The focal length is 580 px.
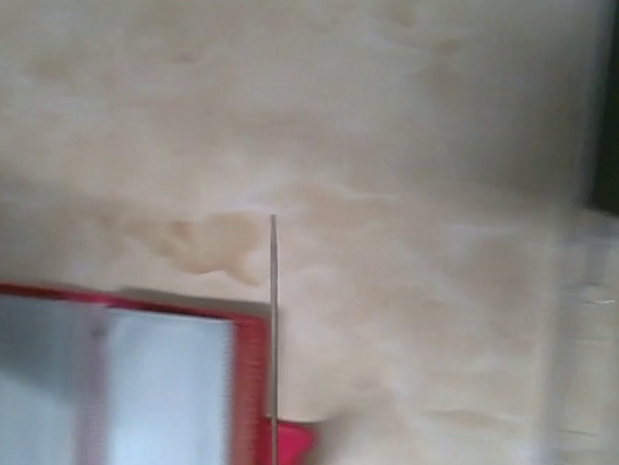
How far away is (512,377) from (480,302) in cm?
2.8

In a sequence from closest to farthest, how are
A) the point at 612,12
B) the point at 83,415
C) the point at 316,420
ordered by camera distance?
the point at 612,12, the point at 316,420, the point at 83,415

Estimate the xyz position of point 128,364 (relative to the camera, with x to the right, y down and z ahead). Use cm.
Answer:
(-7.7, 5.6, 23.9)

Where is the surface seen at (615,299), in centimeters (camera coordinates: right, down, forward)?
(9.8, 2.2, 19.1)

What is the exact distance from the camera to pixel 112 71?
0.815ft

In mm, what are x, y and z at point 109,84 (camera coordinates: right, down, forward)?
(-86, -63, 249)

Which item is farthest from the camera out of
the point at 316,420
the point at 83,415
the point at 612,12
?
the point at 83,415

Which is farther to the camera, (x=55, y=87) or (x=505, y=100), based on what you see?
(x=55, y=87)

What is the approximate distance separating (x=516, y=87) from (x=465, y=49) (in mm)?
22

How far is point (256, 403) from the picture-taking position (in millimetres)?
221

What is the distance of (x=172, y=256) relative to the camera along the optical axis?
0.237 m

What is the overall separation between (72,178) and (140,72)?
5.5 centimetres

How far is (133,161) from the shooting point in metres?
0.244

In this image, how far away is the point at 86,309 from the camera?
247 mm

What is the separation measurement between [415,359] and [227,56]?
0.137 m

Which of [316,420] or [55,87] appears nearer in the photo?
[316,420]

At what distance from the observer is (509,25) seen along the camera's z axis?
20.4cm

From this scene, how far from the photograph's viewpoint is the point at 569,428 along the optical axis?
19.3cm

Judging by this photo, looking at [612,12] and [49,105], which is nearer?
[612,12]

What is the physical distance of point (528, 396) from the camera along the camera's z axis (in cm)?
19.7

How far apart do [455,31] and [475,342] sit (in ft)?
0.353

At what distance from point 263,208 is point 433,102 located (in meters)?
0.073

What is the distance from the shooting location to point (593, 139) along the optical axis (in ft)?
0.639
